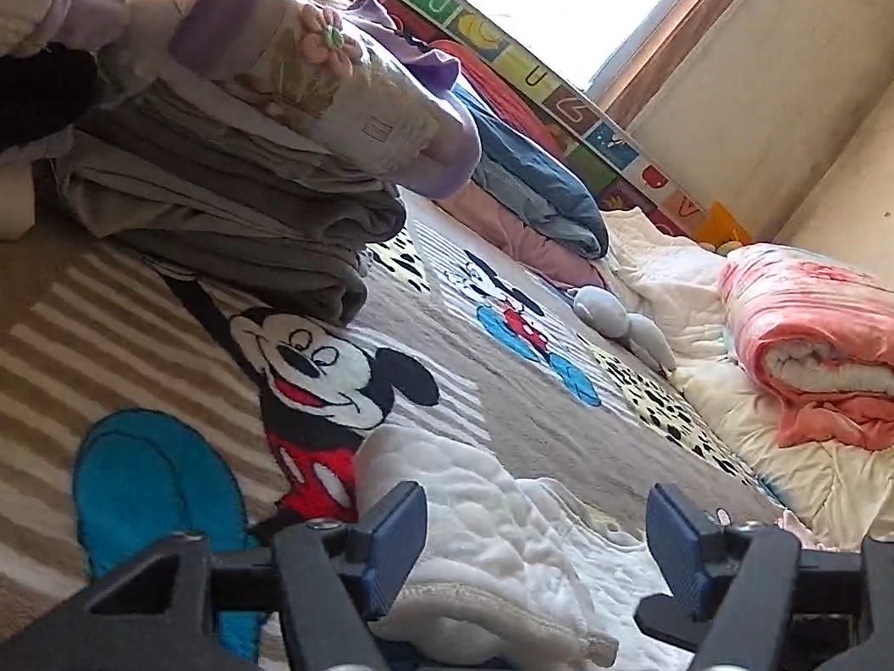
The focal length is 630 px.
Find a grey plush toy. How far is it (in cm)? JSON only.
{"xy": [599, 307], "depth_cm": 119.3}
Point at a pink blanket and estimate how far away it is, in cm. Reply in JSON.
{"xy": [863, 365], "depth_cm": 106.6}
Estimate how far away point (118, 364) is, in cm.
23.3
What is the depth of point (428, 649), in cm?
22.0
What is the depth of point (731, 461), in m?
1.012
